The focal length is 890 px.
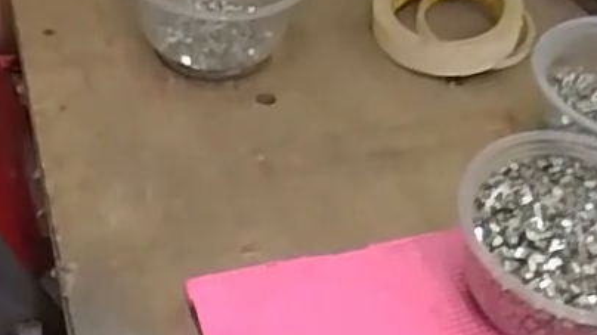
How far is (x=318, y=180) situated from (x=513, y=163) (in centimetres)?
11.7

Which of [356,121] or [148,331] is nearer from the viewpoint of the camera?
[148,331]

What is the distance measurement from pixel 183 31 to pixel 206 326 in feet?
0.711

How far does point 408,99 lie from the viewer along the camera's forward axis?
1.880 ft

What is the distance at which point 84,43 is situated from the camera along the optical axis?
1.866 feet

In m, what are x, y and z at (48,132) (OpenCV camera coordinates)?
(-0.144, -0.020, 0.521)

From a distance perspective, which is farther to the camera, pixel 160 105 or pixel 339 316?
pixel 160 105

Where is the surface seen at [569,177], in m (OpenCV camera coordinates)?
(0.136, 0.005, 0.446)

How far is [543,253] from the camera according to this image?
0.413 m

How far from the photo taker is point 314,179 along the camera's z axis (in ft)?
1.684

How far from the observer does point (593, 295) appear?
15.78 inches

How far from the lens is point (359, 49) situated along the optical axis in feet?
1.996

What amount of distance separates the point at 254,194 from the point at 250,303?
0.282 ft

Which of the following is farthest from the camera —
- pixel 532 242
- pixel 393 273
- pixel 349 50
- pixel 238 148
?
pixel 349 50

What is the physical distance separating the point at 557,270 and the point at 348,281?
4.17 inches

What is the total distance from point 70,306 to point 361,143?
19.8cm

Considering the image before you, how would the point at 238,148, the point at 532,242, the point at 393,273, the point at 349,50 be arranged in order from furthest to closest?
the point at 349,50, the point at 238,148, the point at 393,273, the point at 532,242

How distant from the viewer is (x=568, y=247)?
41.4 cm

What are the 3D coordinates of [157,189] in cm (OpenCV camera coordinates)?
(-7.8, 1.2, 49.5)

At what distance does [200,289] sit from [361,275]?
0.273ft

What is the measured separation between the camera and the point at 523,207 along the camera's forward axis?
1.403ft

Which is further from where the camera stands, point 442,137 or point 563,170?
point 442,137

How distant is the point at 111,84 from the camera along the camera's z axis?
1.802 feet
